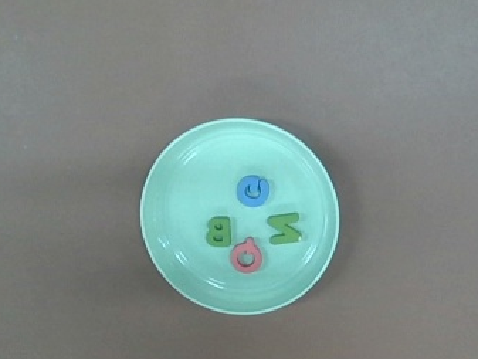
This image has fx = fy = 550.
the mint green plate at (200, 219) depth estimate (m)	0.569
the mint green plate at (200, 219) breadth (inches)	7.7
